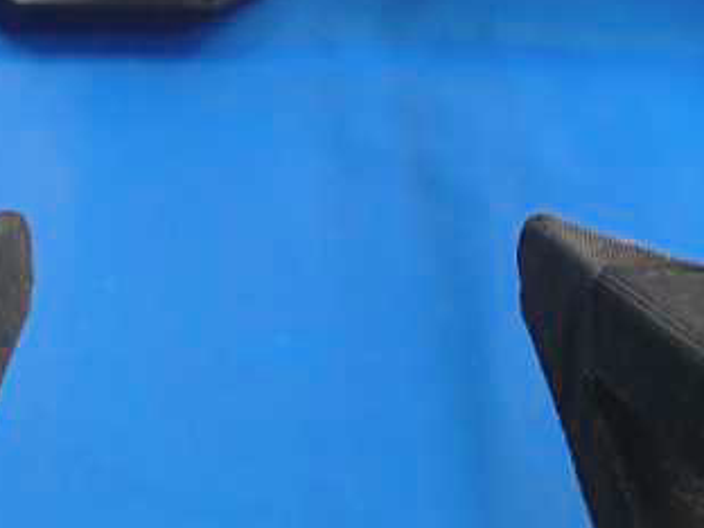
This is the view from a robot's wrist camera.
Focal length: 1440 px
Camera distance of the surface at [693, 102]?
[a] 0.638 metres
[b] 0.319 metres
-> [a]
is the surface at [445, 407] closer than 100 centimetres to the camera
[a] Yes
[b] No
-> [a]
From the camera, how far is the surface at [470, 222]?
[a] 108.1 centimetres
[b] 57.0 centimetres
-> [b]
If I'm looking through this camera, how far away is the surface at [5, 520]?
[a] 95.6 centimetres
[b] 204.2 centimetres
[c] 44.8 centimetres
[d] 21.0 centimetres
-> [c]
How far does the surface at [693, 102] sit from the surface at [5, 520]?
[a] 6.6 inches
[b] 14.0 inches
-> [b]
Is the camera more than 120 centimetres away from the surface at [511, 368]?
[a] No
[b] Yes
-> [a]
